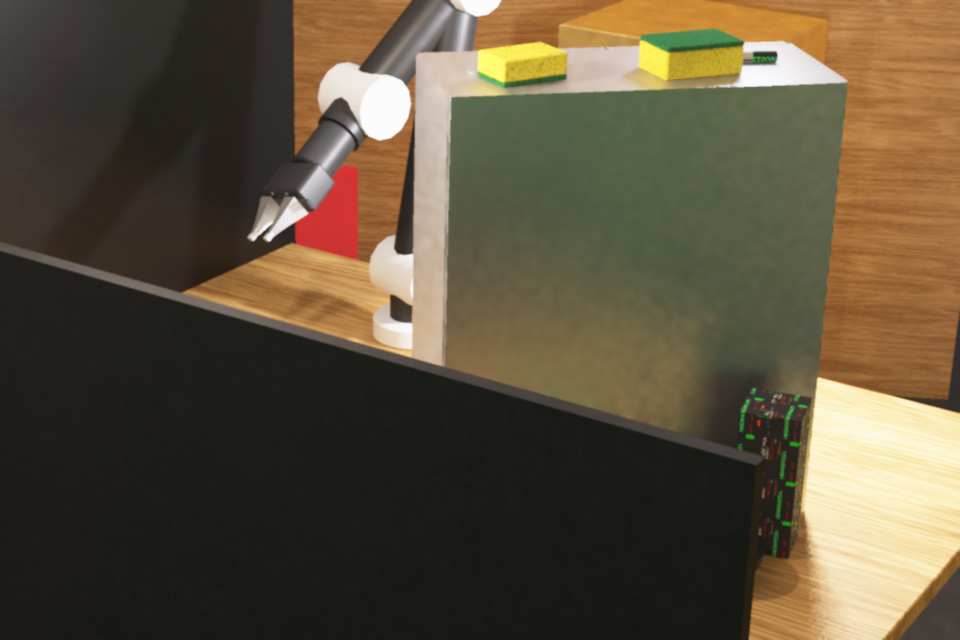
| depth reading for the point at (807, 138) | 2.3 m. |
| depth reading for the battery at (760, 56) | 2.4 m. |
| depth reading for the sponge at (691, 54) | 2.3 m. |
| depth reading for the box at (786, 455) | 2.3 m. |
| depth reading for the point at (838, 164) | 2.3 m. |
